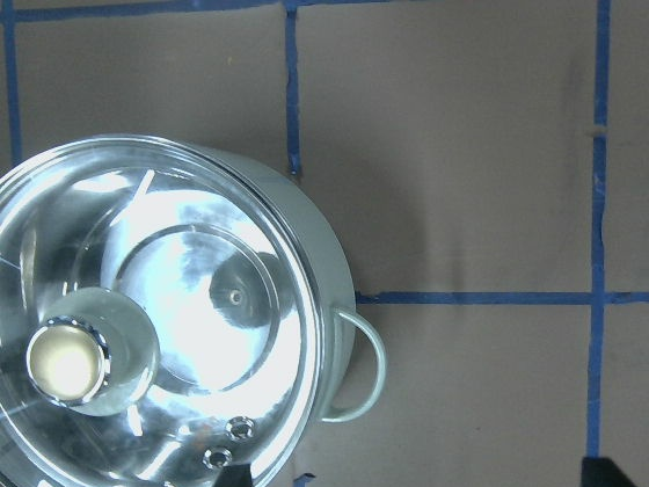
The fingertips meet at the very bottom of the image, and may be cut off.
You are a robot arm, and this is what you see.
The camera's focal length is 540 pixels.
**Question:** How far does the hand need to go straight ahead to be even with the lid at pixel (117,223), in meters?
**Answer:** 0.252 m

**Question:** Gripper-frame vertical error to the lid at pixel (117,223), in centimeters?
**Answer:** up 7.2 cm

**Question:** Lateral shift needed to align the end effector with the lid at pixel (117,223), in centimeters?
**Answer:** left 20.4 cm

